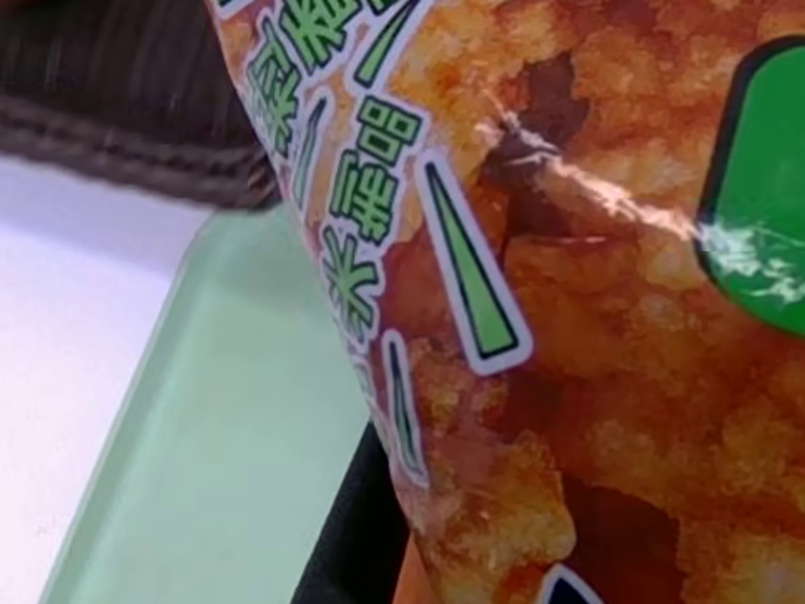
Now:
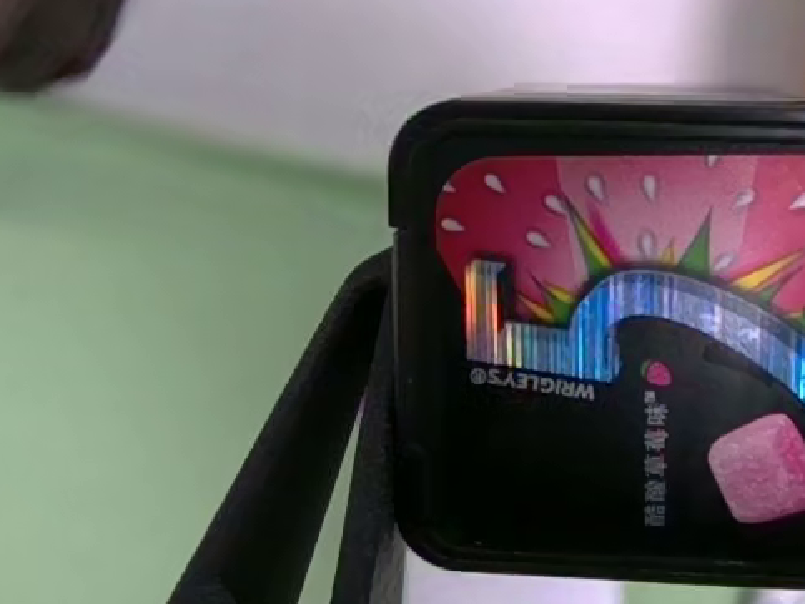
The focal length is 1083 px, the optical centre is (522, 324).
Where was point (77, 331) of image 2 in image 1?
[354, 420]
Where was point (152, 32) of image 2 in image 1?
hidden
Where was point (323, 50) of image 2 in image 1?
hidden
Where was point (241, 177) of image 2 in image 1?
hidden
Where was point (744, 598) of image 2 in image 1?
out of view
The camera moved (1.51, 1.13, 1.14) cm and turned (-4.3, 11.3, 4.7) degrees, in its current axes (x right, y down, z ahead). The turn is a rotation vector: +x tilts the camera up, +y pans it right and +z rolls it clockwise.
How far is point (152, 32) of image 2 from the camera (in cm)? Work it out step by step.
Same point in image 1: hidden, so can't triangulate
Estimated depth ≈ 37.6 cm
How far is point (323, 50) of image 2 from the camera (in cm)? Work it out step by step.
Same point in image 1: hidden, so can't triangulate
Estimated depth ≈ 37.0 cm
